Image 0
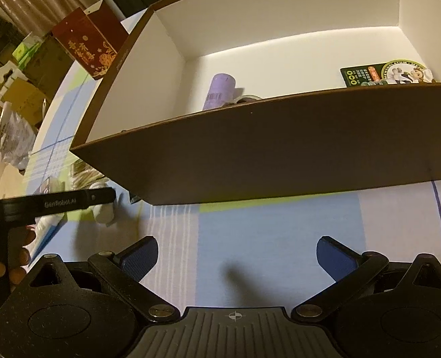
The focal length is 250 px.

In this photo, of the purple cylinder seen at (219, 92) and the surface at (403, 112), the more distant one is the purple cylinder seen at (219, 92).
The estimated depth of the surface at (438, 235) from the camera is 14.4 centimetres.
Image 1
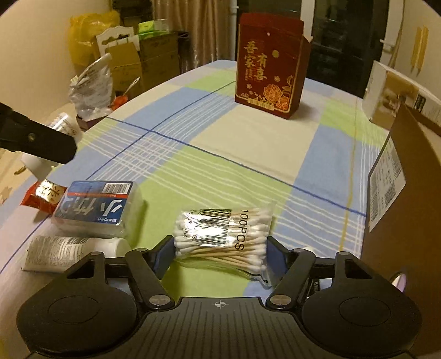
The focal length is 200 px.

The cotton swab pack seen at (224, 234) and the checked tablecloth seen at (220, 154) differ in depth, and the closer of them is the cotton swab pack.
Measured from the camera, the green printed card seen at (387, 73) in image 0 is 22.1 centimetres away.
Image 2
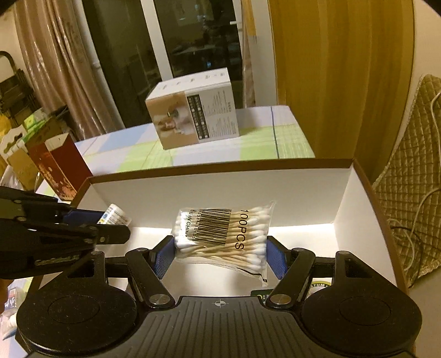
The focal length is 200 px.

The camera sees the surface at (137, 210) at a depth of 28.5 centimetres.
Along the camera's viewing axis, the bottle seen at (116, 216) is 18.4 centimetres out.
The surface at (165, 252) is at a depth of 11.5 centimetres.
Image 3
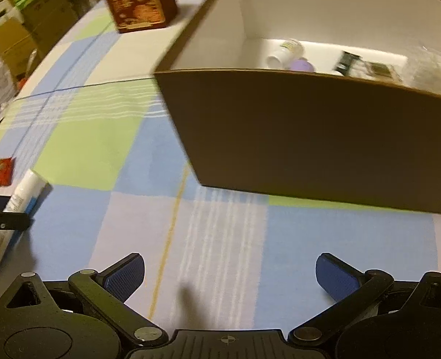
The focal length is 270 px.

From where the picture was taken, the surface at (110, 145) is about 28.4 centimetres away.
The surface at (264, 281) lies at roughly 18.3 centimetres from the camera.
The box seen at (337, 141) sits 14.6 centimetres from the camera.
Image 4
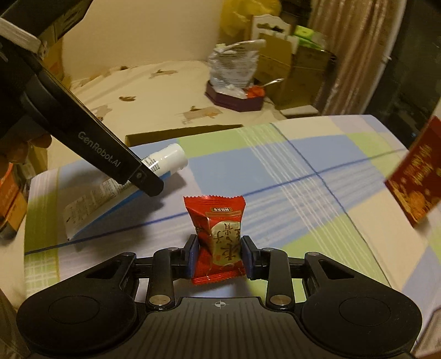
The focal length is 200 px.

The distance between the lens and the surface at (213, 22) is 110.0 centimetres.
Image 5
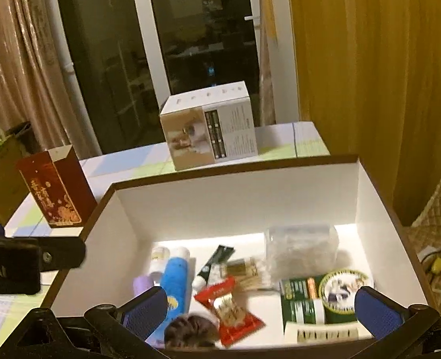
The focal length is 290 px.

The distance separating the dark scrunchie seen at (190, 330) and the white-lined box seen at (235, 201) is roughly 18.3 centimetres.
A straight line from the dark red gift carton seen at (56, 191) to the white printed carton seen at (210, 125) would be 32.4 centimetres long.
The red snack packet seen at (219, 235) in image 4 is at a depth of 12.7 centimetres.
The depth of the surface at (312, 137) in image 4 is 33.4 centimetres.
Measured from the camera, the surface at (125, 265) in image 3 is 10.9 centimetres away.
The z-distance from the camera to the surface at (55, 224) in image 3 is 24.0 centimetres.
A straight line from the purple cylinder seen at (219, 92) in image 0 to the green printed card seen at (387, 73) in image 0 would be 19.7 centimetres long.
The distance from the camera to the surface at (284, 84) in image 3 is 12.3 centimetres.
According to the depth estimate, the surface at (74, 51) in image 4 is 87.5 centimetres from the camera.
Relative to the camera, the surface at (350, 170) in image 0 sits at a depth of 16.4 centimetres.
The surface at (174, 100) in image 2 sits 38.3 centimetres from the camera.
